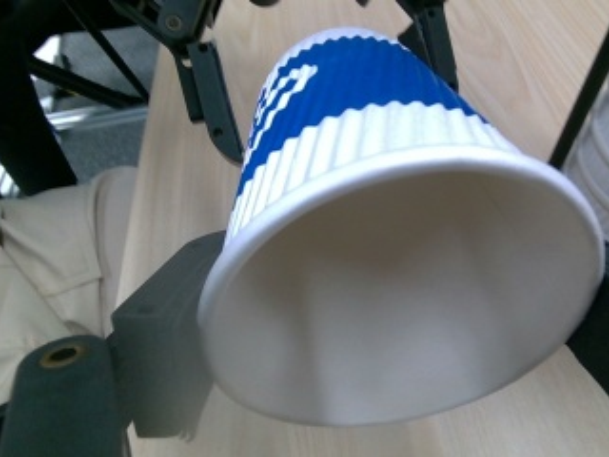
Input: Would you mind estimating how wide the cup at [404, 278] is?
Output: roughly 67 mm
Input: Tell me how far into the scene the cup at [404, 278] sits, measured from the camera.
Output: roughly 94 mm
